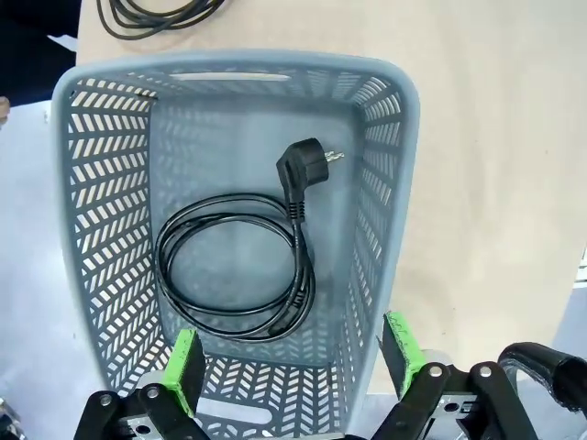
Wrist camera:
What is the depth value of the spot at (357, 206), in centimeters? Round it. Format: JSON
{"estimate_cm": 30}
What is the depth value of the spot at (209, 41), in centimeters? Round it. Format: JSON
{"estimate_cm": 26}
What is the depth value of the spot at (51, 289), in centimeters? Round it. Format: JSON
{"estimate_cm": 138}
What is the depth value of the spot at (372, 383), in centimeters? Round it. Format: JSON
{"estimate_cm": 36}
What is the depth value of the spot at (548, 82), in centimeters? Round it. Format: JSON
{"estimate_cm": 24}
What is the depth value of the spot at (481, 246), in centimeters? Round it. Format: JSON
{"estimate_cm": 30}
